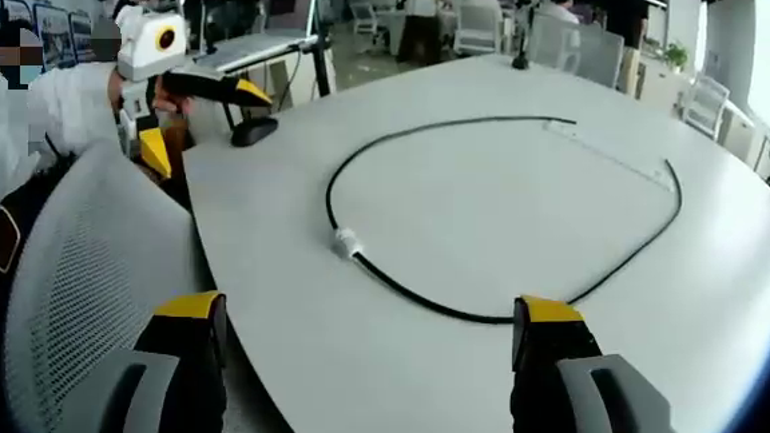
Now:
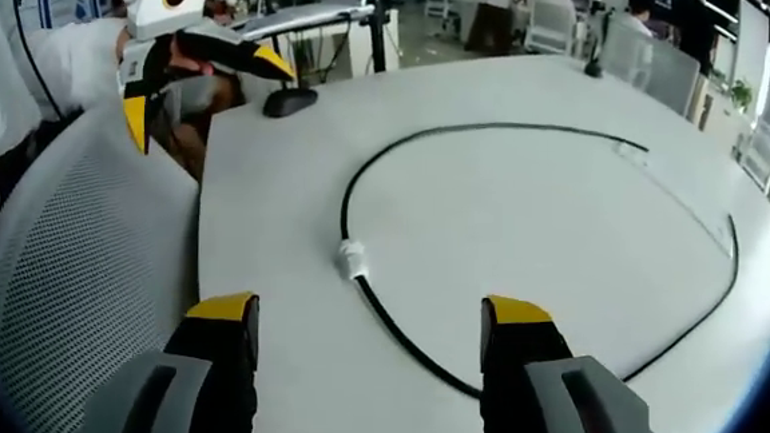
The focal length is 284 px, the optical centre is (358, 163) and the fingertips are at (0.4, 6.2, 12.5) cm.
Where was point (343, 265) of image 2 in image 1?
[340, 248]
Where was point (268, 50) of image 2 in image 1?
[245, 82]
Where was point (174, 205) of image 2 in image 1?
[174, 232]
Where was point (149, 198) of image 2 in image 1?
[152, 229]
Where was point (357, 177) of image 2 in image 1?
[332, 181]
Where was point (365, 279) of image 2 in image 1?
[361, 255]
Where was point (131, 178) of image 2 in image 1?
[134, 213]
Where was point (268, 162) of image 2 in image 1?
[249, 183]
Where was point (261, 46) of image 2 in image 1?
[239, 79]
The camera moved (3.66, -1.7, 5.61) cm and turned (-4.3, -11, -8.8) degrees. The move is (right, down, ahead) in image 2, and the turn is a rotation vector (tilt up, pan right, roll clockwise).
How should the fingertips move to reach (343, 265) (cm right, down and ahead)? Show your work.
In image 1: (340, 248)
Lens distortion: small
Corrected for the turn = (340, 248) rotated by (4.3, 11, 8.8) degrees = (383, 226)
Parallax in x = 383 - 343 = 40 px
Pixels from centre = 383 - 358 = 25 px
Depth = (focal length · move right - pixels from centre · move ahead) / parallax = (284 · 3.66 - 25 · 5.61) / 40 = (1039.44 - 140.25) / 40 = 899.19 / 40 = 22.5 cm
Right of the camera ≈ -1.3 cm
Down from the camera ≈ 8.5 cm
Offset = (right, down, depth) - fingertips = (-1.3, 8.5, 22.5) - (0.4, 6.2, 12.5) = (-1.7, 2.3, 10.0) cm
If I closed now, would that point be between the fingertips? no
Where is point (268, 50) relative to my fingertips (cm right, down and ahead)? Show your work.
In image 1: (245, 82)
Lens distortion: small
Corrected for the turn = (245, 82) rotated by (4.3, 11, 8.8) degrees = (317, 51)
Parallax in x = 317 - 268 = 49 px
Pixels from centre = 317 - 358 = -41 px
Depth = (focal length · move right - pixels from centre · move ahead) / parallax = (284 · 3.66 - (-41) · 5.61) / 49 = (1039.44 - (-230.01)) / 49 = 1269.45 / 49 = 25.9 cm
Right of the camera ≈ -9.1 cm
Down from the camera ≈ -11.4 cm
Offset = (right, down, depth) - fingertips = (-9.1, -11.4, 25.9) - (0.4, 6.2, 12.5) = (-9.5, -17.6, 13.4) cm
If I closed now, would that point be between the fingertips? no
